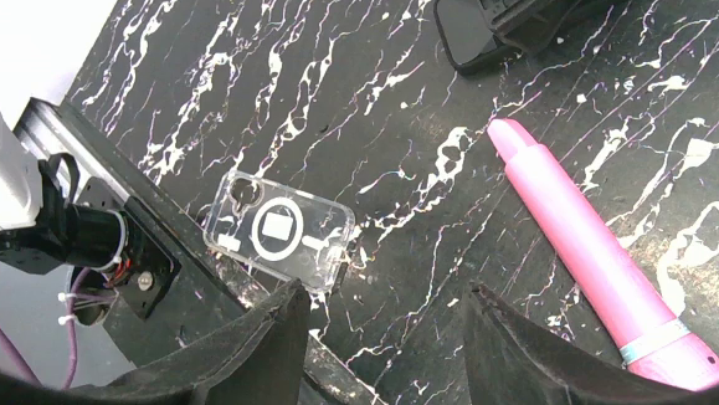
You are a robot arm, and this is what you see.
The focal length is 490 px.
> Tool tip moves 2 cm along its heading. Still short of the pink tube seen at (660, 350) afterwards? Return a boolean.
True
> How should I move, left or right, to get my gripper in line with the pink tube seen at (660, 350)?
Right.
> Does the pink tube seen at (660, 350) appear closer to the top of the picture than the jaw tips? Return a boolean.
False.
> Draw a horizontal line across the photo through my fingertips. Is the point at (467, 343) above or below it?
Below.
